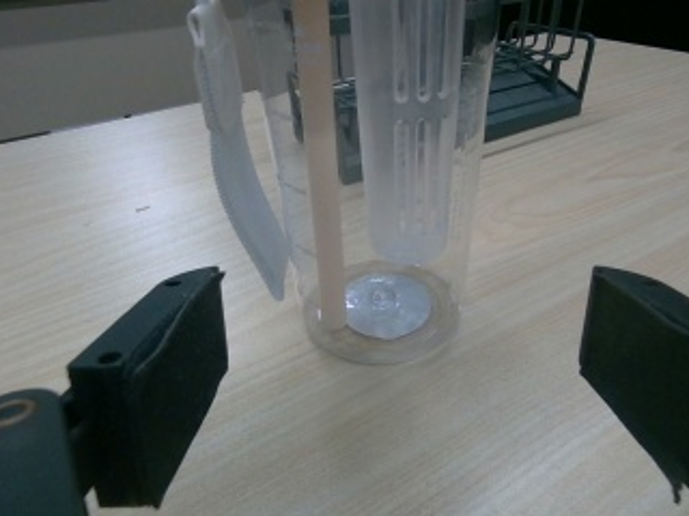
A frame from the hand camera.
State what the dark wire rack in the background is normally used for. Holding or draining items
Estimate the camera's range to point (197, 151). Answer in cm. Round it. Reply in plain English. It's 38 cm away.
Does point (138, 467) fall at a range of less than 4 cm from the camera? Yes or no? No
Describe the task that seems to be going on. Gripper approaching a clear pitcher
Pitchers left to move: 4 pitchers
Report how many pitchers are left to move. 4 pitchers
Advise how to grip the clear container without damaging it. Gently, around its sides
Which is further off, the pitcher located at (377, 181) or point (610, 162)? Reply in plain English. point (610, 162)
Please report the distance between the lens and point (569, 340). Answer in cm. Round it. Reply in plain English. The camera is 19 cm from point (569, 340).
